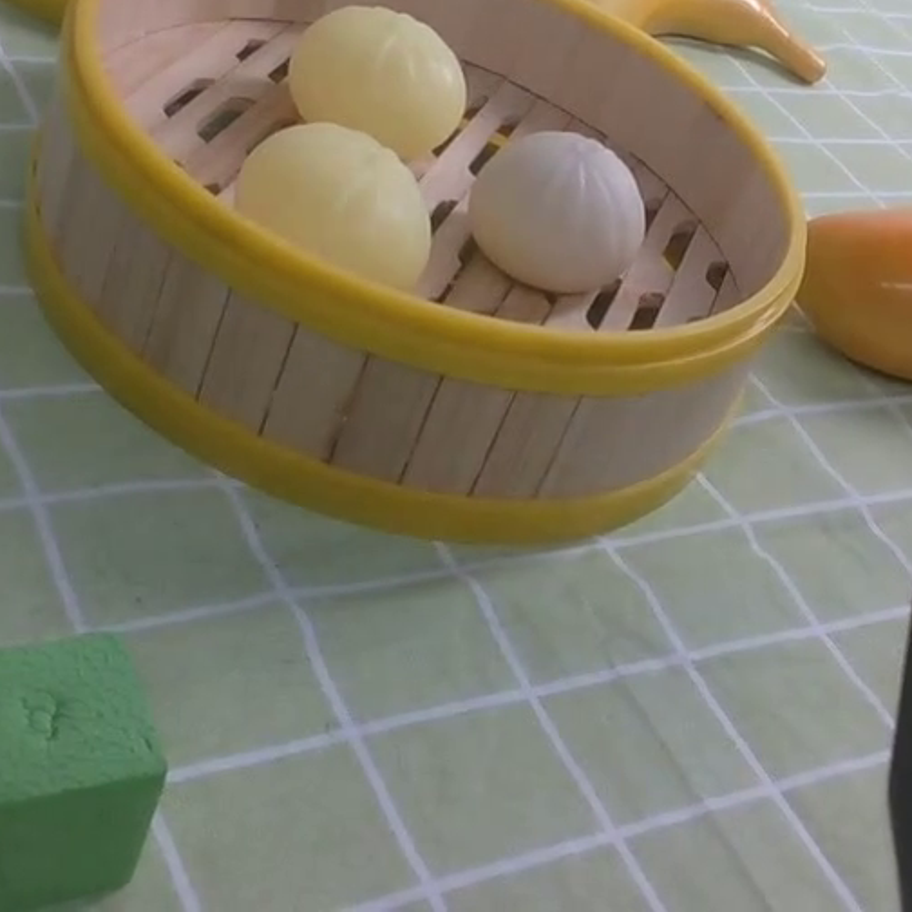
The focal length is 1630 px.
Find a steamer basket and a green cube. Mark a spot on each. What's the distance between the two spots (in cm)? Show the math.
Steamer basket: at (467, 411), depth ≈ 38.9 cm
Green cube: at (33, 760), depth ≈ 28.5 cm
Offset across the image ≈ 9.1 cm
Depth offset = 38.9 - 28.5 = 10.4 cm
Distance = sqrt(offset across the image^2 + depth offset^2) = sqrt(9.1^2 + 10.4^2) = 13.8 cm
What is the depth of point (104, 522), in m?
0.378
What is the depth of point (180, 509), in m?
0.389
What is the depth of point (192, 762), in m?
0.336
